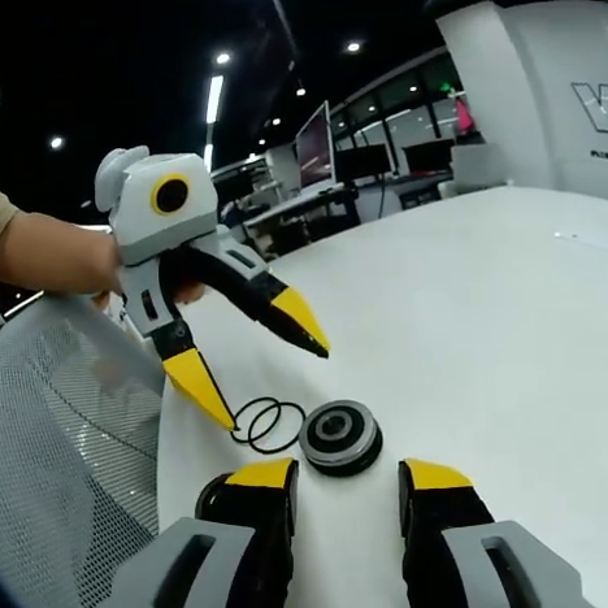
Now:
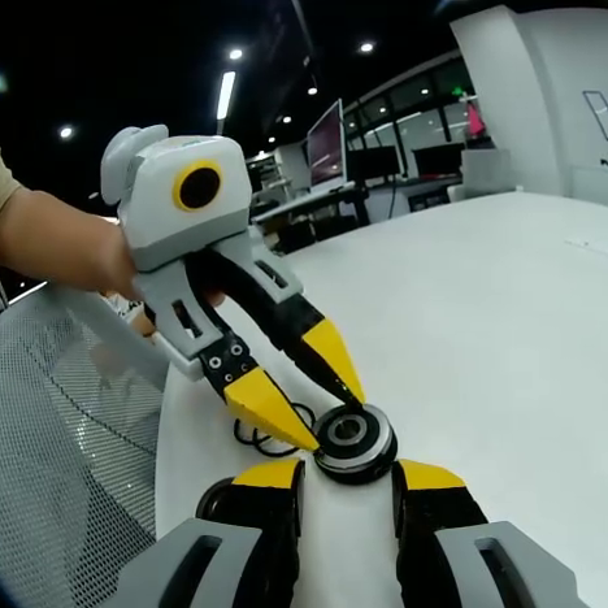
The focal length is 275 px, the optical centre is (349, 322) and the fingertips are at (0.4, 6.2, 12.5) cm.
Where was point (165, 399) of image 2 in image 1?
[164, 404]
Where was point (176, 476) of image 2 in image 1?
[176, 479]
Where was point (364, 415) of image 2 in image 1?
[349, 410]
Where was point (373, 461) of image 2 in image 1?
[358, 454]
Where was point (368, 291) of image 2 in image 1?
[359, 290]
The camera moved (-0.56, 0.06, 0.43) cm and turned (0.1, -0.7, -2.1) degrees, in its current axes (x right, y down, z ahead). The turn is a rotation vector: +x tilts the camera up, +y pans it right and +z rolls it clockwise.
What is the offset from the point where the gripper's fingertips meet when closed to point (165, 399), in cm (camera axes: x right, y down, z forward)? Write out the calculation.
Same point in image 1: (164, 404)
Lens distortion: too large to triangulate
Depth ≈ 21.6 cm
Right of the camera ≈ -17.9 cm
Down from the camera ≈ 7.5 cm
From the fingertips = (right, down, depth) - fingertips = (-17.9, 7.5, 21.6) - (0.4, 6.2, 12.5) = (-18.3, 1.3, 9.1) cm
Between the fingers? no
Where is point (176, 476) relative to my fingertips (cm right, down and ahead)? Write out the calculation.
Same point in image 1: (176, 479)
Lens distortion: too large to triangulate
Depth ≈ 13.7 cm
Right of the camera ≈ -11.8 cm
Down from the camera ≈ 10.4 cm
From the fingertips = (right, down, depth) - fingertips = (-11.8, 10.4, 13.7) - (0.4, 6.2, 12.5) = (-12.2, 4.2, 1.2) cm
Between the fingers? no
